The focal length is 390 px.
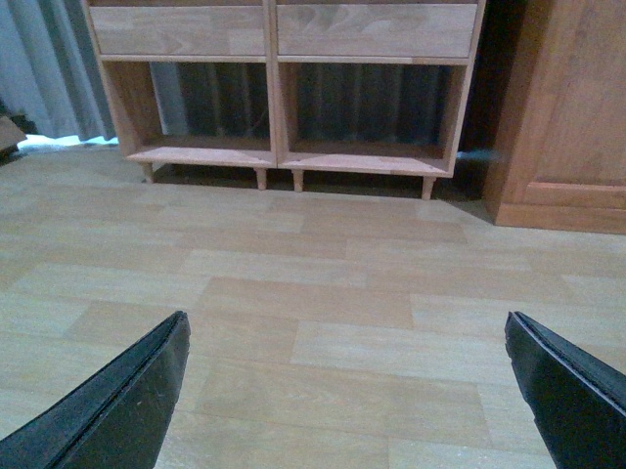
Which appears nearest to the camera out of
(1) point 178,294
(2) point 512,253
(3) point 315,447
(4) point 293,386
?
(3) point 315,447

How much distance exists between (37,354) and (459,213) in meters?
1.125

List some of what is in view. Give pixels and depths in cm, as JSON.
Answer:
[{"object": "browner panelled cabinet", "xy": [557, 107], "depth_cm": 99.3}, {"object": "shelf", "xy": [279, 87], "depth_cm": 121.9}]

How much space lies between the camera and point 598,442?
73 millimetres

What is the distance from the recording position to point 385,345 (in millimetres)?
776

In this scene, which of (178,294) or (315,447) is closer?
(315,447)

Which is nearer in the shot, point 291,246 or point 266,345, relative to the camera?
point 266,345

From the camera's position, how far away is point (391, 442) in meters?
0.606

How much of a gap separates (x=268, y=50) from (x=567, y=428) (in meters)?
1.242

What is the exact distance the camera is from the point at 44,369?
2.357 feet

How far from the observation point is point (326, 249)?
1048mm

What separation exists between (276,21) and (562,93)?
0.794 m

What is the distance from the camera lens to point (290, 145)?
1.512 m

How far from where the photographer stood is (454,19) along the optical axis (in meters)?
1.032

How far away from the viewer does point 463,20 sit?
103.0 cm

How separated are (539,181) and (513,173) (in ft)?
0.256

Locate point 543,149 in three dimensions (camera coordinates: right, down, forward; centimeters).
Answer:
(62.8, -24.3, 105.3)

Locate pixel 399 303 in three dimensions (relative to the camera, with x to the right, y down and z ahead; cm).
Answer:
(19.4, 14.5, 87.6)
